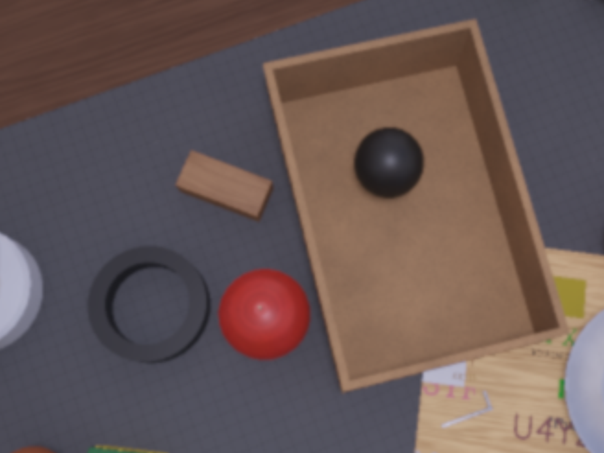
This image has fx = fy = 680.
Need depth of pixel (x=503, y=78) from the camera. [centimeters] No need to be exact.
~70 cm
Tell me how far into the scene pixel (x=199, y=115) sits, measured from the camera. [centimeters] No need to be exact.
~70 cm
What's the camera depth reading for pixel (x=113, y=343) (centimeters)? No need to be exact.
~62 cm
